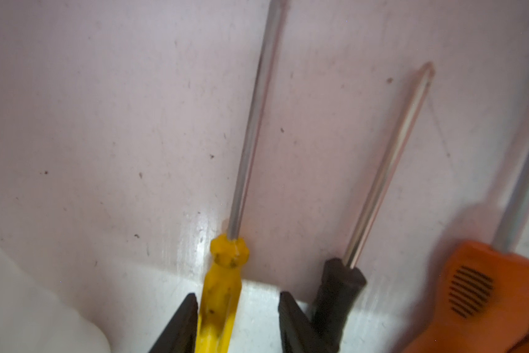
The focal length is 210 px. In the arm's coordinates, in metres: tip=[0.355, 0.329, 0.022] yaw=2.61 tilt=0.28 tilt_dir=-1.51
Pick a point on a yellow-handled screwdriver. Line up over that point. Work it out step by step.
Yellow-handled screwdriver: at (222, 285)
Spot straight below the gripper: (246, 293)
Offset right in the image ≈ -0.008 m
Offset up in the image ≈ 0.012 m
Image right, in the arm's axes = (cos(yaw), sin(yaw)) = (cos(2.61), sin(2.61)) = (-0.862, 0.507)
Image up, in the arm's axes = (-sin(yaw), cos(yaw)) = (-0.507, -0.862)
Move = offset right · image right + offset up · image up = -0.008 · (-0.862, 0.507) + 0.012 · (-0.507, -0.862) = (0.001, -0.014) m
Goal = tip + move = (0.355, 0.329) + (0.001, -0.014) = (0.356, 0.315) m
Distance to move = √(0.001² + (-0.014)²) = 0.014 m
Lined up already (within 0.02 m)? 0.014 < 0.02, so yes
